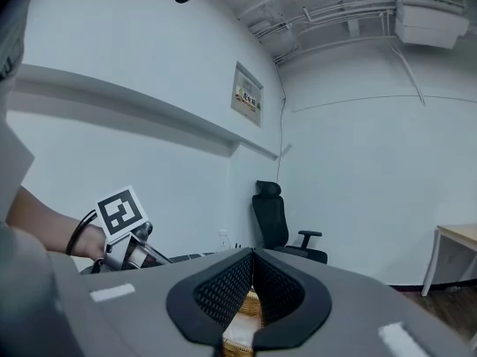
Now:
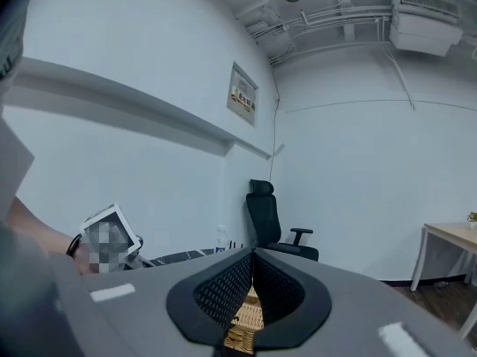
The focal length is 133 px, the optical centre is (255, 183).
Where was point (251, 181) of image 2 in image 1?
[258, 182]
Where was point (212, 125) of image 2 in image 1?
[216, 126]
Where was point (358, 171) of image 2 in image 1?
[369, 171]
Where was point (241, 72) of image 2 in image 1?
[245, 71]
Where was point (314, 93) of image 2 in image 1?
[321, 91]
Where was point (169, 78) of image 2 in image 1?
[171, 79]
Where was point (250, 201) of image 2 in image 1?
[256, 203]
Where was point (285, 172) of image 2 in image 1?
[292, 173]
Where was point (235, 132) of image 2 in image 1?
[240, 132]
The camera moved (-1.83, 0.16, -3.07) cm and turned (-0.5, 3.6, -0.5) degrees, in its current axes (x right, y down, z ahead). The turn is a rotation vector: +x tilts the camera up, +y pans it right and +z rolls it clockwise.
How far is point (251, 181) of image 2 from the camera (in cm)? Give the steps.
Same point in image 1: (258, 182)
Lens distortion: small
Corrected for the turn = (258, 182) rotated by (0.5, -3.6, 0.5) degrees = (250, 181)
Shift in x = 250 - 251 = -1 px, too small to triangulate
Depth ~ 130.9 cm
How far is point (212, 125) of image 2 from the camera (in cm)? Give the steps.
Same point in image 1: (216, 126)
Lens distortion: small
Corrected for the turn = (216, 126) rotated by (0.5, -3.6, 0.5) degrees = (207, 123)
Shift in x = 207 - 212 = -5 px, too small to triangulate
Depth ~ 87.3 cm
